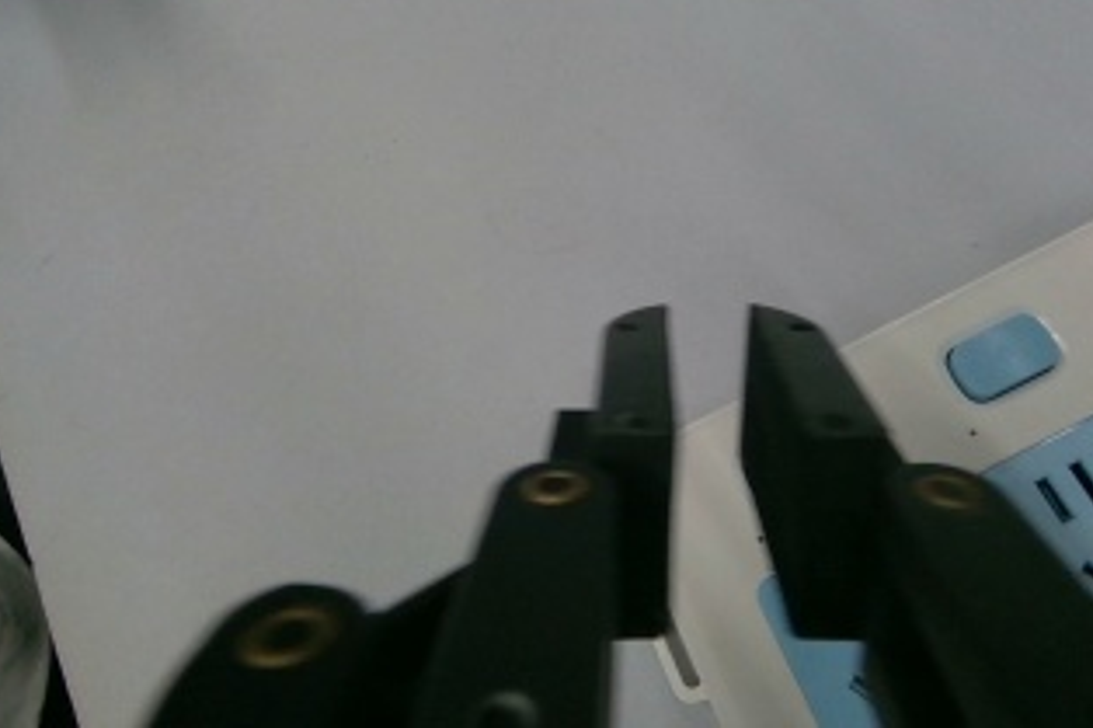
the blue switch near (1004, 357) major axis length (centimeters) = 1.9
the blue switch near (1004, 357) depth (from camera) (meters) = 0.136
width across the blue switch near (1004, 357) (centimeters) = 1.2
